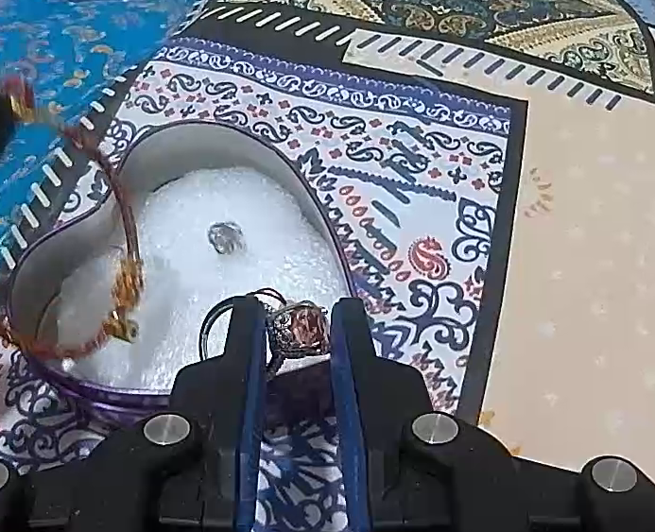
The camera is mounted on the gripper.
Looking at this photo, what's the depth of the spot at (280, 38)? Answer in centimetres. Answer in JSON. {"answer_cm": 25.9}
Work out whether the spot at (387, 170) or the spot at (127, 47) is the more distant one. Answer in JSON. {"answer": "spot at (127, 47)"}
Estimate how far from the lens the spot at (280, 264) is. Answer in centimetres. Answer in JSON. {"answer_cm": 17.1}
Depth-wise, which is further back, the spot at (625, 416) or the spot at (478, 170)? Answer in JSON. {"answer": "spot at (478, 170)"}
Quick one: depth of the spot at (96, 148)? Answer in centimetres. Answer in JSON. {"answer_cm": 22.9}
